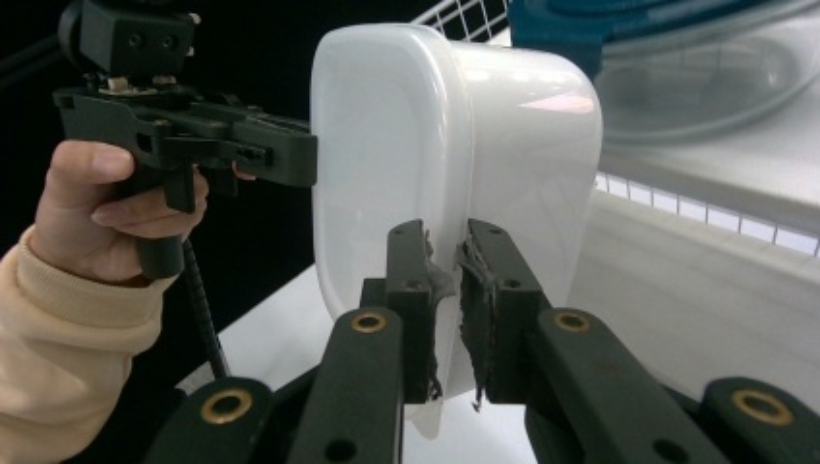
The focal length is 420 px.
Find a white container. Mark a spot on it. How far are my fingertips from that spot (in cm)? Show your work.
Where the fingertips would meet: at (442, 256), depth ≈ 11.2 cm
White container: at (457, 124), depth ≈ 10.9 cm
Ahead = object depth - fingertip depth = 10.9 - 11.2 = -0.3 cm
Right of the fingertips ≈ 0.4 cm
Down from the fingertips ≈ -3.4 cm
Total distance = √(ahead² + right² + down²) = √((-0.3)² + 0.4² + (-3.4)²) = 3.4 cm
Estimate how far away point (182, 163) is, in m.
0.201
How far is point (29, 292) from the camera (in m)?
0.262
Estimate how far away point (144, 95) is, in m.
0.215
